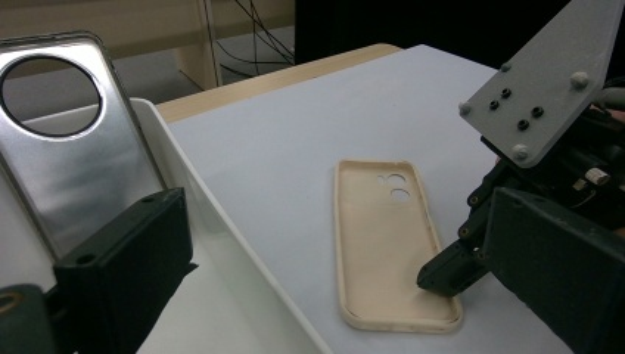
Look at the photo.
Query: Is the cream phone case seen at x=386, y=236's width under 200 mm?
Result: yes
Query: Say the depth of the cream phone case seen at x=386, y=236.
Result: 266 mm
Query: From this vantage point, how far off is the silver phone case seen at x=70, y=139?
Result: 209 mm
